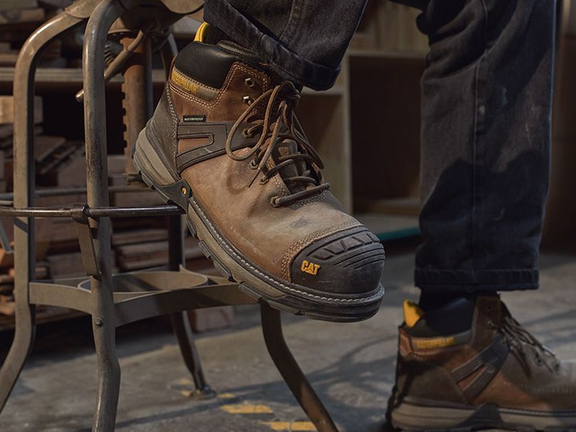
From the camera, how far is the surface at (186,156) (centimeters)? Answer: I'd say 139.7 cm.
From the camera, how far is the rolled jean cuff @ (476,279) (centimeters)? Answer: I'd say 162.7 cm.
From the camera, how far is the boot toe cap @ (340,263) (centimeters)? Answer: I'd say 130.9 cm.
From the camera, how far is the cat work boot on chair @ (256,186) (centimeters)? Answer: I'd say 136.1 cm.
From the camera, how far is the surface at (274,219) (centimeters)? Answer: I'd say 135.1 cm.
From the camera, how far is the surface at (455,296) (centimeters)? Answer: I'd say 166.4 cm.
